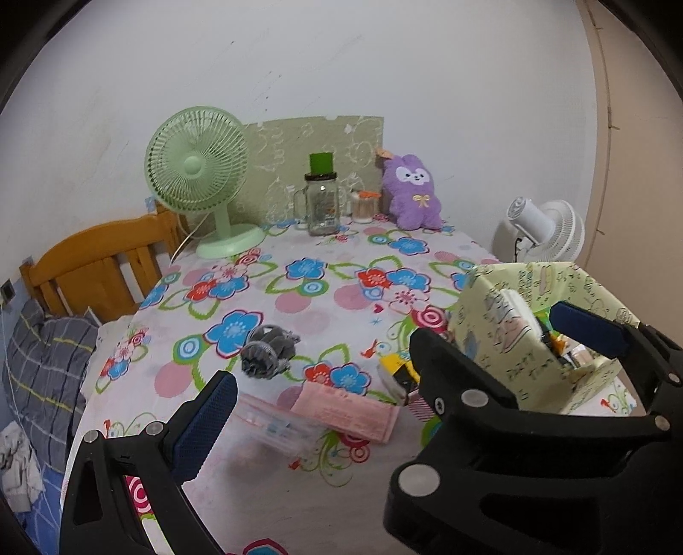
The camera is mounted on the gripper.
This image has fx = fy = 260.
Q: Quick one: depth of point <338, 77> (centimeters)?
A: About 49.0 centimeters.
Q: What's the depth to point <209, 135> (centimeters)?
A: The camera is 34.8 centimeters from point <209, 135>.
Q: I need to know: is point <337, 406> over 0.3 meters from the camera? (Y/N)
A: N
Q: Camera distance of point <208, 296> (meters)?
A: 0.393 meters, roughly.
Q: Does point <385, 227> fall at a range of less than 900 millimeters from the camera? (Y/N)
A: Y
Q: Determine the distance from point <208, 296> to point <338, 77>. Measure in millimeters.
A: Roughly 603 millimeters.
